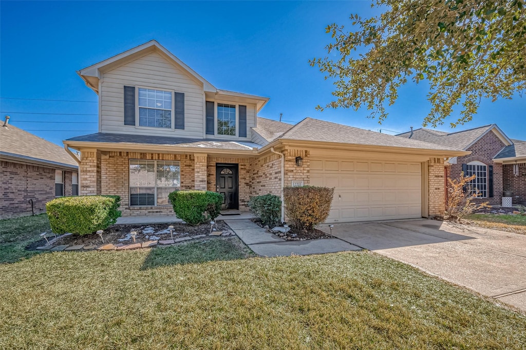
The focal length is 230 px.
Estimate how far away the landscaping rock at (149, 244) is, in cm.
510.9
